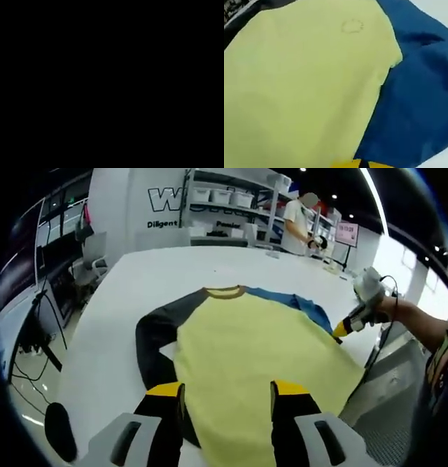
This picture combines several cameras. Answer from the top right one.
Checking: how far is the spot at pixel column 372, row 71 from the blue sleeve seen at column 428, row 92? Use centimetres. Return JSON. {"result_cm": 6.4}
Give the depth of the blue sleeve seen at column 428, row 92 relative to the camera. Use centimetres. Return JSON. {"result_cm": 13.4}
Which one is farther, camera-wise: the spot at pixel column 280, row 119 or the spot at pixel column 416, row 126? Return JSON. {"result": "spot at pixel column 280, row 119"}
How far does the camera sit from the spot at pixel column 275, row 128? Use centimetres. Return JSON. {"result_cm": 15.7}
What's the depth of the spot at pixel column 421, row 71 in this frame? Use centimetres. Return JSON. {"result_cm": 14.5}
